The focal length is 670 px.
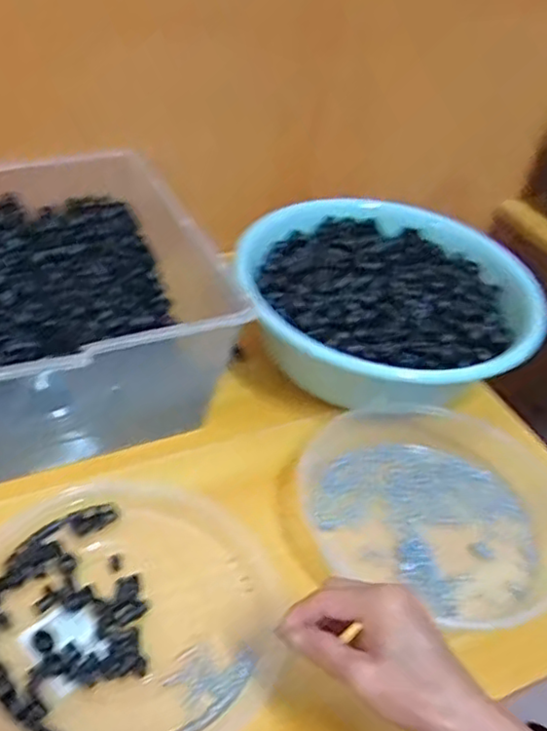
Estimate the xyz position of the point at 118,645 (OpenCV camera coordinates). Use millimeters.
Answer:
(-110, 200, 444)

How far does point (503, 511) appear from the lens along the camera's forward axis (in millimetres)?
599

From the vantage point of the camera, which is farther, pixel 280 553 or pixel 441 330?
pixel 441 330

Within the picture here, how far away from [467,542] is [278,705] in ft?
0.742

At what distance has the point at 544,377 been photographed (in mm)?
1210

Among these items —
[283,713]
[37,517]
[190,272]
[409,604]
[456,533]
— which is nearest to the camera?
[409,604]

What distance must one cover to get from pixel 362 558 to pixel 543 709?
0.637 metres

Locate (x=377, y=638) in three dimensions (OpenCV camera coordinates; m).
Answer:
(0.058, 0.154, 0.363)

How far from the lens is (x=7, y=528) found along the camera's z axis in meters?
0.507

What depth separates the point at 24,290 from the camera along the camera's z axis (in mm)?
601

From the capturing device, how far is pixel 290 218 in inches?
29.58

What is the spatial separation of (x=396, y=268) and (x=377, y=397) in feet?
0.516

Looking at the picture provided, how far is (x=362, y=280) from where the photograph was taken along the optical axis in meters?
0.709

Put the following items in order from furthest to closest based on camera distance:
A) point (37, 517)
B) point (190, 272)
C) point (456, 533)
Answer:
point (190, 272), point (456, 533), point (37, 517)

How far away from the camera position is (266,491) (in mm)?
573

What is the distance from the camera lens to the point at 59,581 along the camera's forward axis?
0.476 metres

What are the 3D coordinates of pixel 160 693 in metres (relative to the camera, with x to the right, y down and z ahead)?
(-0.077, 0.226, 0.427)

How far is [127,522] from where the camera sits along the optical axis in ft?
1.727

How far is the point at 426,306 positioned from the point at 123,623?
42.2 cm

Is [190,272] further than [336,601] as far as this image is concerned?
Yes

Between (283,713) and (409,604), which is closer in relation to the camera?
(409,604)

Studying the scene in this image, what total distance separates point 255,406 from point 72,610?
0.925 feet

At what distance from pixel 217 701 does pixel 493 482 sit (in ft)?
1.075
